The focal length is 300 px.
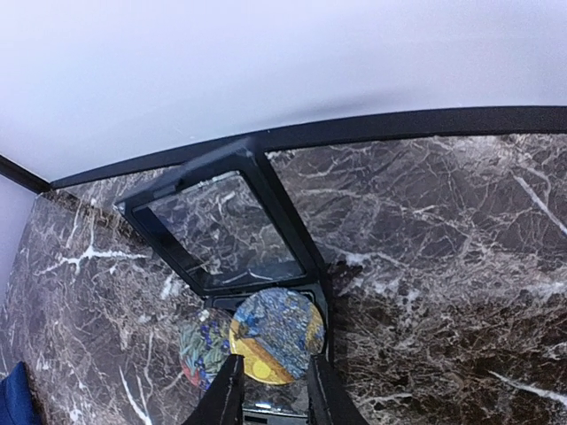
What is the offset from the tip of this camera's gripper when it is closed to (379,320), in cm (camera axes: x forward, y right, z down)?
(2.8, 4.5, -0.6)

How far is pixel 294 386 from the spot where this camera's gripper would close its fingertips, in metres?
0.043

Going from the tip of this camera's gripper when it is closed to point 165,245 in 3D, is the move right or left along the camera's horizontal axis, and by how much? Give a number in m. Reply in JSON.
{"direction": "left", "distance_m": 0.050}

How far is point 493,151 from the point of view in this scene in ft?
0.399

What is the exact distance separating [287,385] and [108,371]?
153 mm

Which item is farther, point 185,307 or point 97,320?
point 97,320

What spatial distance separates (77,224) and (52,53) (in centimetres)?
19.9

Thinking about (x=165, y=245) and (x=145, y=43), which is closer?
(x=165, y=245)

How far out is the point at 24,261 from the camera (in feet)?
1.261

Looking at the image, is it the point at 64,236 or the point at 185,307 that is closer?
the point at 185,307

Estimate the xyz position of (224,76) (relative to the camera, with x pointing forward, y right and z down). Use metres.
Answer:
(0.184, -0.033, -0.090)

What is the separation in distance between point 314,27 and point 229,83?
7.4 cm

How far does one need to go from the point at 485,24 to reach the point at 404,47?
0.046 meters

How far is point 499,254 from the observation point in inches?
4.14

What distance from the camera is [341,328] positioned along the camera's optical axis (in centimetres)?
12.8

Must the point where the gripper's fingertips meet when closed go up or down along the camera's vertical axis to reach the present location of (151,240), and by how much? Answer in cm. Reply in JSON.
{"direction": "up", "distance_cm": 4.0}

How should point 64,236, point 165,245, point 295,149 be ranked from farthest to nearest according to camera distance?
1. point 64,236
2. point 295,149
3. point 165,245

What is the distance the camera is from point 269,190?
10.1cm

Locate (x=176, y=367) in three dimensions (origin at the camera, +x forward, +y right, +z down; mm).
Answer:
(161, -59, 93)

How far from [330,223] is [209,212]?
3.36 inches

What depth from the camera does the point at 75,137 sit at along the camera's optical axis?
0.986 ft

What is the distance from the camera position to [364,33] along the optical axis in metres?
0.132

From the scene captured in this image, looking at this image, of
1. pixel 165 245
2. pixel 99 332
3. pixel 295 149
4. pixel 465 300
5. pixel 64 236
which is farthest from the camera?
pixel 64 236

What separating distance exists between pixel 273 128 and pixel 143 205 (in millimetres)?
133

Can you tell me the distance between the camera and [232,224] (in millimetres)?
184

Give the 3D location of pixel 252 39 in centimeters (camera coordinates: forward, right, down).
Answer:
(15.2, -1.2, -9.8)

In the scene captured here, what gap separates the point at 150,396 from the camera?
16.1 cm
